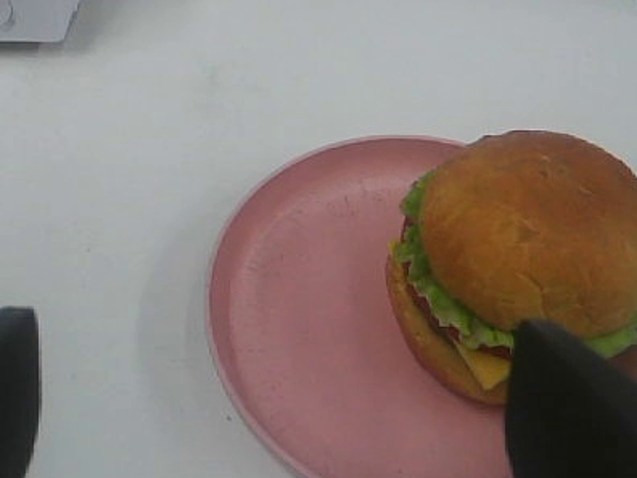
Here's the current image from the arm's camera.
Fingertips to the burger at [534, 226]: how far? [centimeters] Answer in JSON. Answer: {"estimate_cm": 19.7}
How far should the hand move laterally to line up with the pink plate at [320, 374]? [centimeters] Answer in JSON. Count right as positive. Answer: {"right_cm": 1.6}
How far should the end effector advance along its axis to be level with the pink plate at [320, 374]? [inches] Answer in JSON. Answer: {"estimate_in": 8.4}
